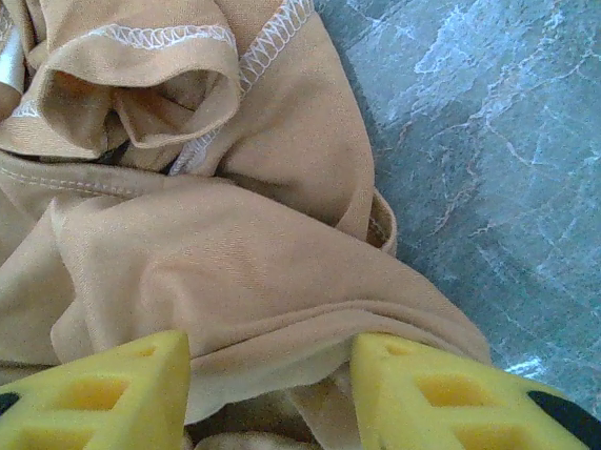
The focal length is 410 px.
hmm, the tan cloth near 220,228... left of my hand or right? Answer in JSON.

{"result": "left"}

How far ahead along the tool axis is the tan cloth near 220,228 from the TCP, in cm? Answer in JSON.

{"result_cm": 2.1}

